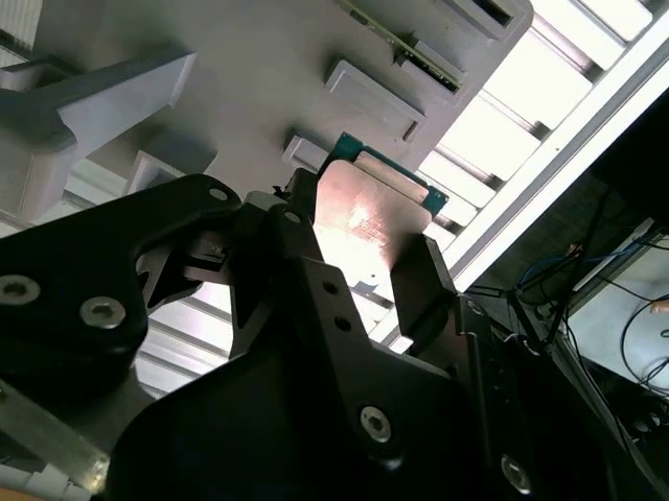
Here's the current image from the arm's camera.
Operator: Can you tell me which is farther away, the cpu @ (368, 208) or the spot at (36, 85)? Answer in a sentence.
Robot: Of the cpu @ (368, 208) and the spot at (36, 85), the camera is farther from the spot at (36, 85).
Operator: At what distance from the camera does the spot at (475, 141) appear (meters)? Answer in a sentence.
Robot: From the viewpoint of this photo, the spot at (475, 141) is 0.252 m away.
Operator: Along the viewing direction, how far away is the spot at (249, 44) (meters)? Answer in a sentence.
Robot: The camera's distance to the spot at (249, 44) comes out to 0.220 m.
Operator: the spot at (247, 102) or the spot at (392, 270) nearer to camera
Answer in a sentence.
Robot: Of the spot at (247, 102) and the spot at (392, 270), the lower depth value goes to the spot at (392, 270).
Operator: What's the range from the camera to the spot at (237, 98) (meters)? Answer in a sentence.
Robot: Looking through the camera, the spot at (237, 98) is about 0.235 m away.
